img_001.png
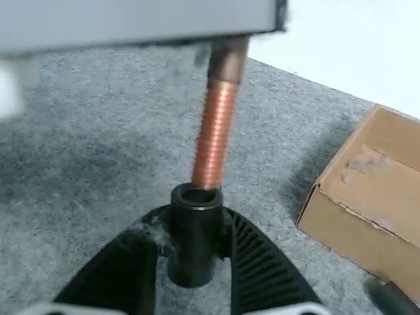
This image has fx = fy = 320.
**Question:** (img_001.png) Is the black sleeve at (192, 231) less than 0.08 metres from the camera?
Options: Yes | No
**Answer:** No

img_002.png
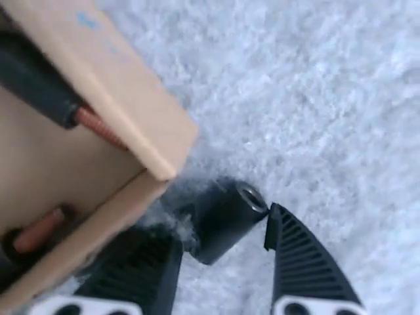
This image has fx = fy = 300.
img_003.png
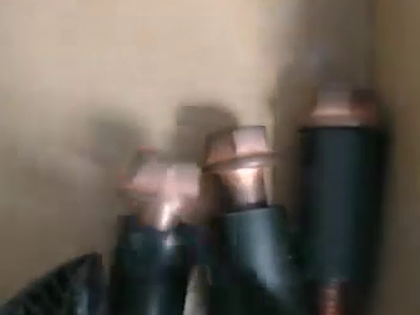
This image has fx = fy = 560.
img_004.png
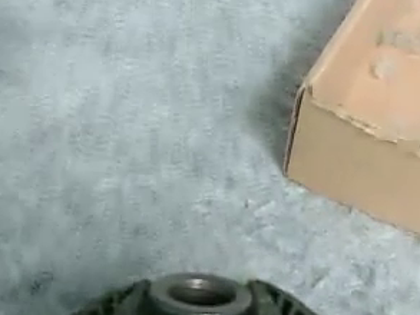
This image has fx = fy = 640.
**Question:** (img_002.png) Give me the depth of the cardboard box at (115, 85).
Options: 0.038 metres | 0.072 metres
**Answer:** 0.072 metres

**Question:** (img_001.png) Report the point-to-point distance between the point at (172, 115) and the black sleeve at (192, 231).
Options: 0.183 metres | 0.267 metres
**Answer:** 0.267 metres

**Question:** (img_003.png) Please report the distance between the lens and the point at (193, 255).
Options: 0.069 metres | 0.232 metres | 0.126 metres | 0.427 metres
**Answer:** 0.126 metres

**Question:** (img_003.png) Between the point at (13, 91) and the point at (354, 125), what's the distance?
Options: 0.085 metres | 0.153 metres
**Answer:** 0.085 metres

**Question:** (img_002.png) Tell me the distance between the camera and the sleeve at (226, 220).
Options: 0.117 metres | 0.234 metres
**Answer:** 0.117 metres

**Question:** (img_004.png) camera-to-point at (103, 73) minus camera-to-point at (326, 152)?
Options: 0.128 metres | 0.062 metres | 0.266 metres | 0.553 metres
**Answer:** 0.062 metres

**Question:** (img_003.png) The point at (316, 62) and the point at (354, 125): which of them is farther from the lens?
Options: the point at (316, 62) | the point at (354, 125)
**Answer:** the point at (316, 62)

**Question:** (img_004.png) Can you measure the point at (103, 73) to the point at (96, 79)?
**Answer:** 0.005 metres

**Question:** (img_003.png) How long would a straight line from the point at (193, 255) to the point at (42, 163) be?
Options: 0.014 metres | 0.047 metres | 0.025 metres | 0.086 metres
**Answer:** 0.047 metres

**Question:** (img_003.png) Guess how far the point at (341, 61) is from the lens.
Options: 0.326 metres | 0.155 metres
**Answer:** 0.155 metres

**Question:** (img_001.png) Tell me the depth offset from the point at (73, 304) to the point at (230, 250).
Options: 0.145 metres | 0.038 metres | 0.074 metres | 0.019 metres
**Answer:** 0.038 metres

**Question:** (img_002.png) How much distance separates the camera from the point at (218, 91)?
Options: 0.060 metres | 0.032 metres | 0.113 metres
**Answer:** 0.113 metres

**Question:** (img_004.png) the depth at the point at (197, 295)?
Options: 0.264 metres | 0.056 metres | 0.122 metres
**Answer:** 0.122 metres

